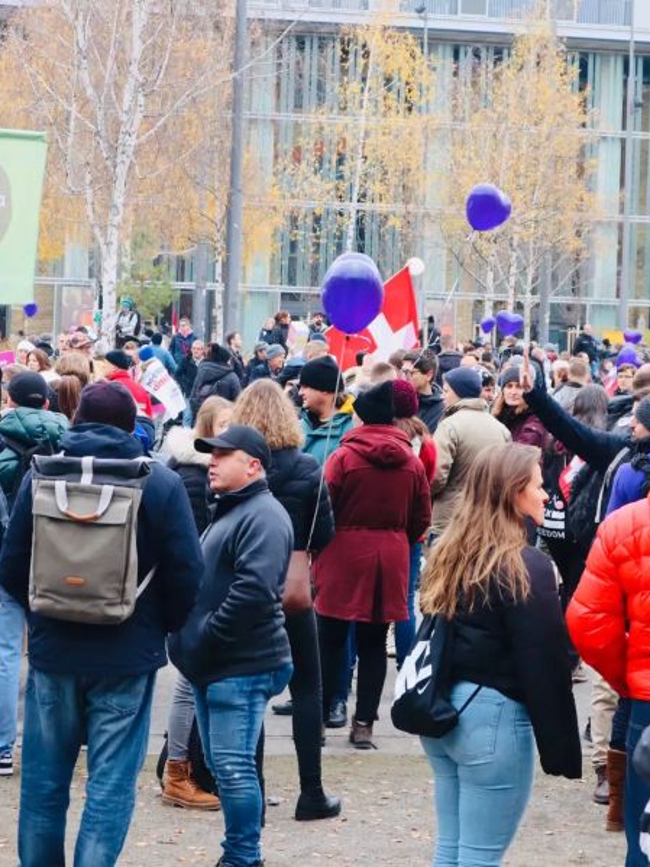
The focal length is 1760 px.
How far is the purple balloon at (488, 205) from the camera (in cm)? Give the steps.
Endpoints: (486, 184), (486, 232)
Actual size ~ 28.9 cm
Size in the image = 232 - 184 = 48 px
Depth = focal length * actual size / size in the image = 1760 * 28.9 / 48 = 1059.7 cm
